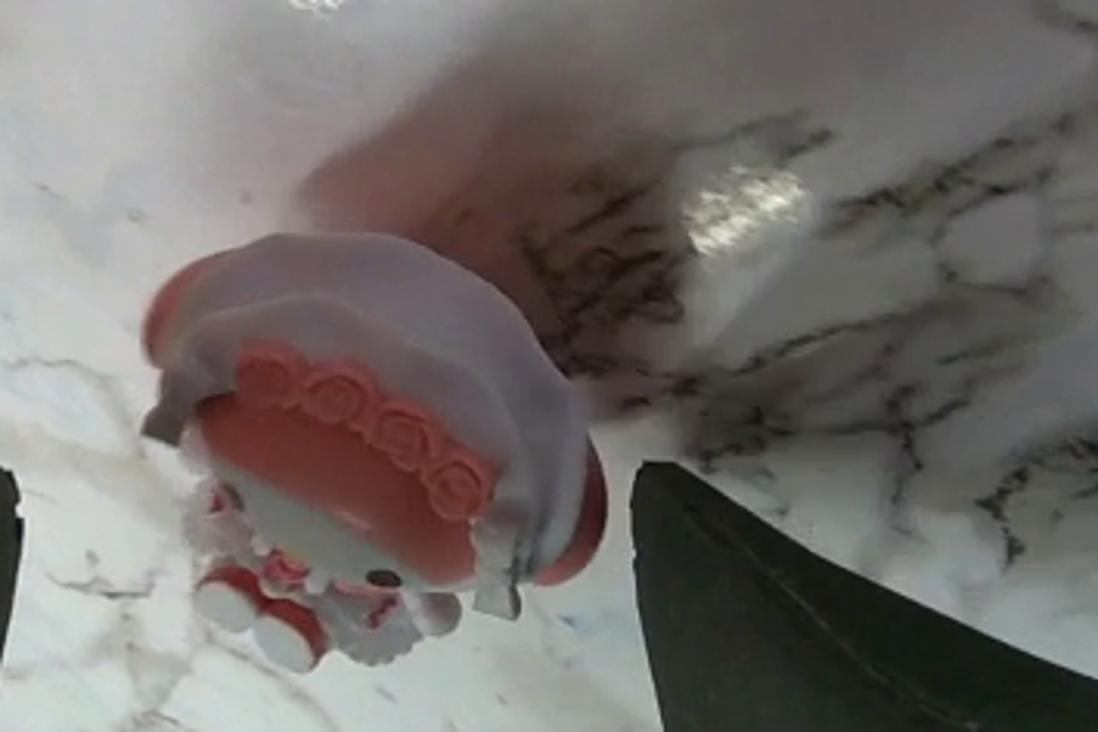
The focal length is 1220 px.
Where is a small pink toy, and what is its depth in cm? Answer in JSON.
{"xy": [373, 410], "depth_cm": 12.4}
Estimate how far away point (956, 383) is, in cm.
13.1
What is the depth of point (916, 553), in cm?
14.7
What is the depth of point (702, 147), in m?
0.129
